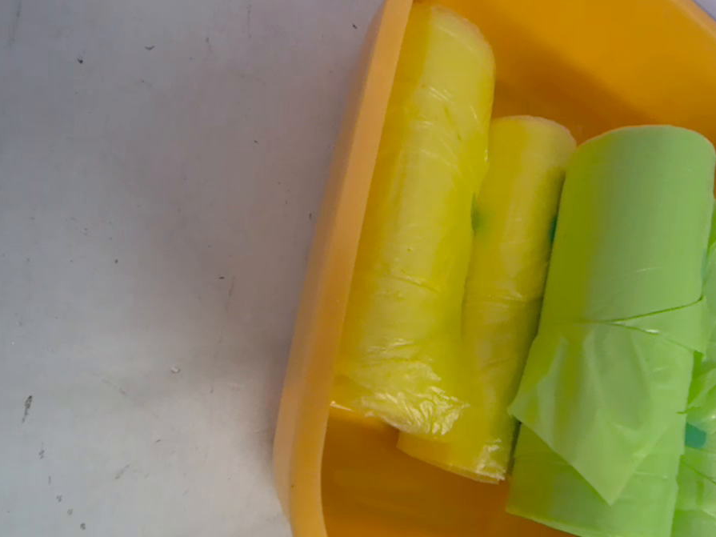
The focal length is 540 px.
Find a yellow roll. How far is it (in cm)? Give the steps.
Location: (531, 146)
Edges: (448, 468), (550, 122)
Apparent span = sqrt((550 - 448)^2 + (468 - 122)^2) = 361 px
Real span ≈ 13.0 cm
Distance = focal length * real span / apparent span = 540 * 13.0 / 361 = 19.4 cm
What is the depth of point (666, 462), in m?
0.163
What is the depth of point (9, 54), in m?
0.167
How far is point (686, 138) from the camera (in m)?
0.177
